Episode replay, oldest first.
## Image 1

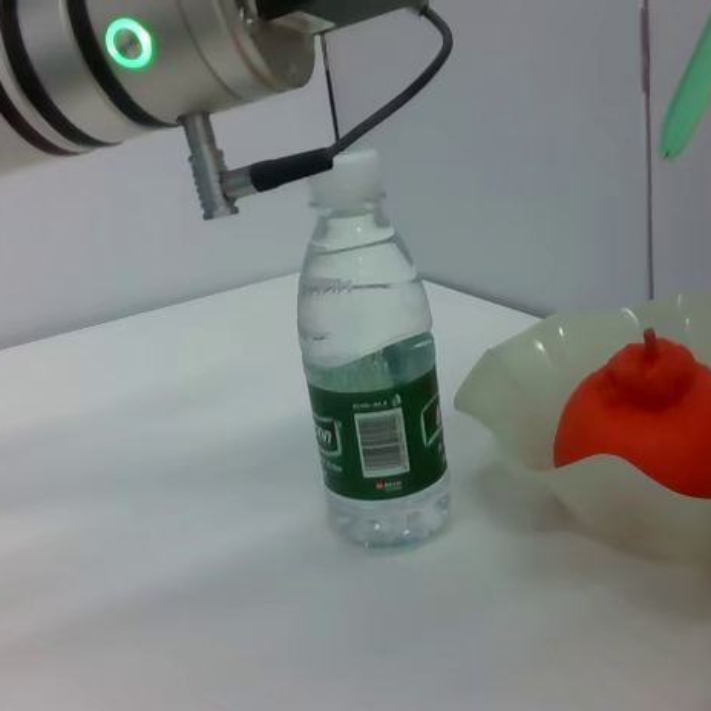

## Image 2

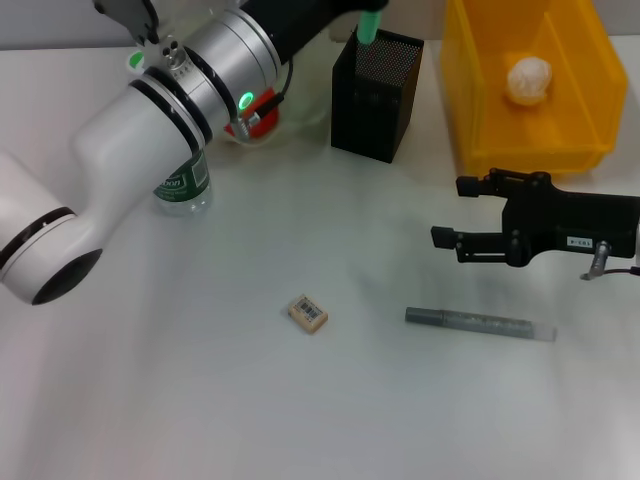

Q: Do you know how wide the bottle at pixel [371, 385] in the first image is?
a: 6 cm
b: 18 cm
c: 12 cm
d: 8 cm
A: a
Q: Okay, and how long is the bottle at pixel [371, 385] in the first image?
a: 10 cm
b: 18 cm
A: b
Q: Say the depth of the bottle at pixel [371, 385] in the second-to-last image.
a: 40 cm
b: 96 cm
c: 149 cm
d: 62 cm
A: a
